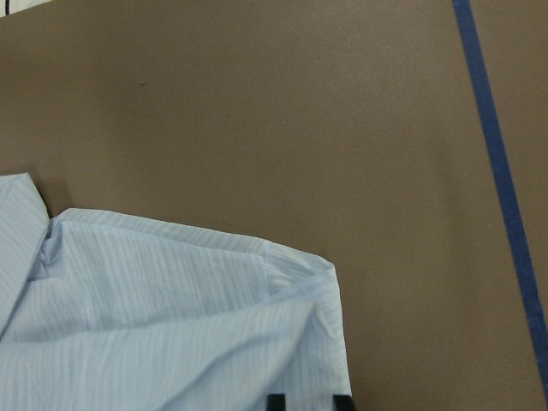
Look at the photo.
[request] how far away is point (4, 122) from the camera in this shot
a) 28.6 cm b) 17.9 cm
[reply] a
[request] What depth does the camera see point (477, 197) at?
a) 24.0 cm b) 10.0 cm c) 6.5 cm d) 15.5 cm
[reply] a
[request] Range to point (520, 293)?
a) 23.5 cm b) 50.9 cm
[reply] a
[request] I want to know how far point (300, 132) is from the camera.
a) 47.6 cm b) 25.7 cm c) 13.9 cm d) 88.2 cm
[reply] b
